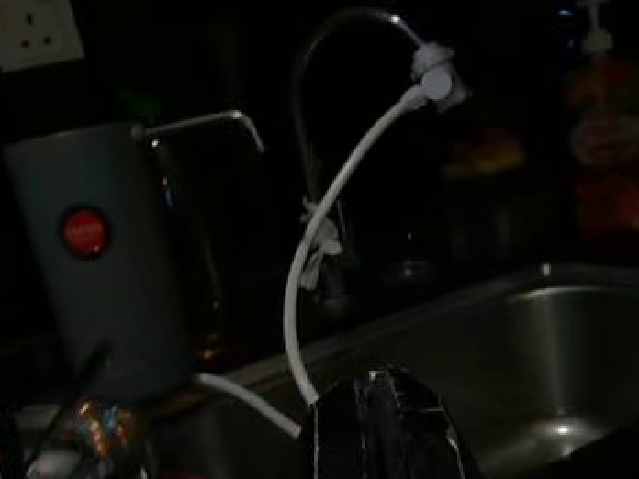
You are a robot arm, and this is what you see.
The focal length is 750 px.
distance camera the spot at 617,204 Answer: 34.9 in
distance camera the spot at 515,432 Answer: 33.2 in
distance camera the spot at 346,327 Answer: 31.2 in
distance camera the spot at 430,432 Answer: 3.3 in
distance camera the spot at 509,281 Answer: 34.7 in
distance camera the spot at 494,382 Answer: 33.0 in
